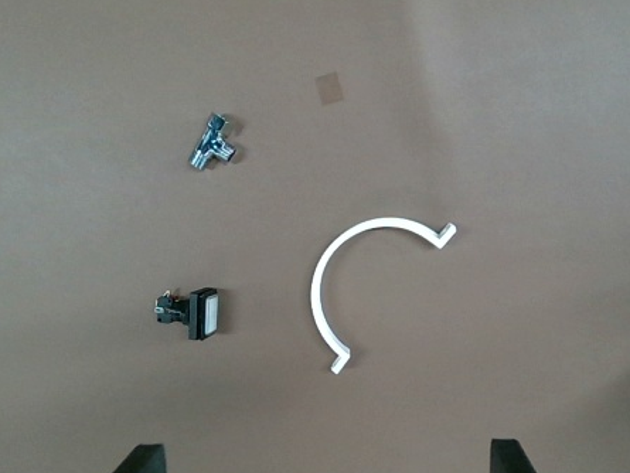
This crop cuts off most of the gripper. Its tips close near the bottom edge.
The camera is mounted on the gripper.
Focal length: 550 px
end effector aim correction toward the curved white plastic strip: 0.020 m right; 0.048 m up.
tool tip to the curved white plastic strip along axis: 0.419 m.
